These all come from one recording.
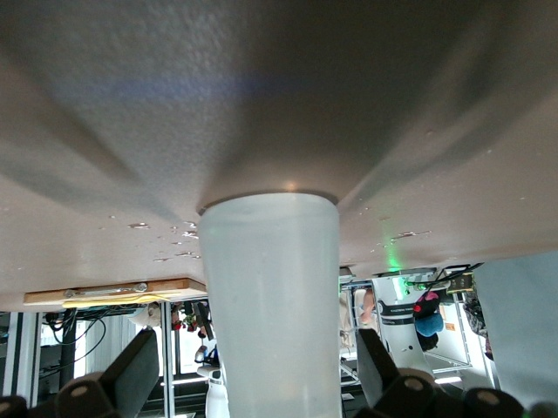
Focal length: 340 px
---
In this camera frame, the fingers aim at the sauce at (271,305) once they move up.
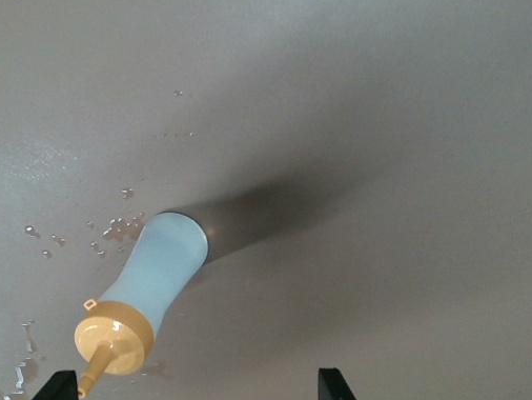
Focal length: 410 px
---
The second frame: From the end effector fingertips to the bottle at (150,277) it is 168 mm.
